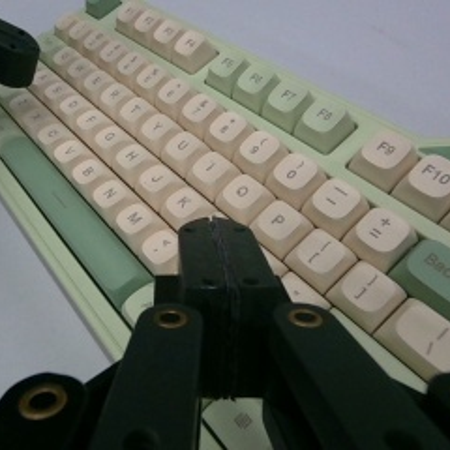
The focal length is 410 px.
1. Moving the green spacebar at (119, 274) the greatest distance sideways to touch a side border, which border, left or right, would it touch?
right
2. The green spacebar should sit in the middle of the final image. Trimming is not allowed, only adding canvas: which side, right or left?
left
